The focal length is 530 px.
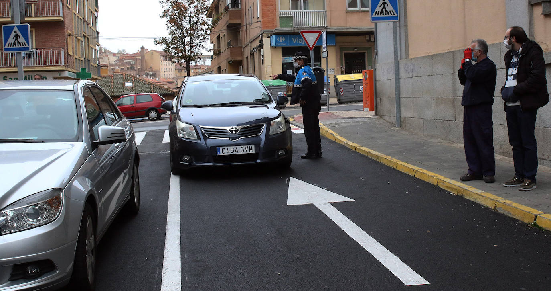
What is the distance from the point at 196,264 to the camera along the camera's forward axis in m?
4.26

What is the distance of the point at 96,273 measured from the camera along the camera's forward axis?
4102 millimetres

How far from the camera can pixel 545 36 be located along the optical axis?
752 cm

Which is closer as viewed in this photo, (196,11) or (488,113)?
(488,113)

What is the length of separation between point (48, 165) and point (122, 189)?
1.70m

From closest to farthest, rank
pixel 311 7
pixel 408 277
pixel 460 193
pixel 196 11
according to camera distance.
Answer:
pixel 408 277, pixel 460 193, pixel 311 7, pixel 196 11

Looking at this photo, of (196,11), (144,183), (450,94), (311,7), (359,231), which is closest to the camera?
(359,231)

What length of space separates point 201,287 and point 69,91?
85.7 inches

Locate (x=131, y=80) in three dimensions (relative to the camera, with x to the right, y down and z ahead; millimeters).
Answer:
(-15735, -7044, 58312)

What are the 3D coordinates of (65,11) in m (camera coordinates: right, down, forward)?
(-14.74, -9.36, 37.41)

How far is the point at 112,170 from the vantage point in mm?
4652

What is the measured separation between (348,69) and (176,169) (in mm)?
30815

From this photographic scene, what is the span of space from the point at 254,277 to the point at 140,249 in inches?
50.4

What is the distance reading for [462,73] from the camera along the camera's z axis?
6.70m

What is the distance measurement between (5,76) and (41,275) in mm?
39513

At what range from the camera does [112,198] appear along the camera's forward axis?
15.1ft

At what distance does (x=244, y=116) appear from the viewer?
790 cm

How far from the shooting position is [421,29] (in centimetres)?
1135

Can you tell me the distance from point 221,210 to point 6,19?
36082mm

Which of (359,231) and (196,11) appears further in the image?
(196,11)

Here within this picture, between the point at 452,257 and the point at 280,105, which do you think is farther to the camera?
the point at 280,105

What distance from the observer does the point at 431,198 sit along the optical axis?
6402 millimetres

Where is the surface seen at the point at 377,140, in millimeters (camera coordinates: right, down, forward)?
(2082, -103, 10914)
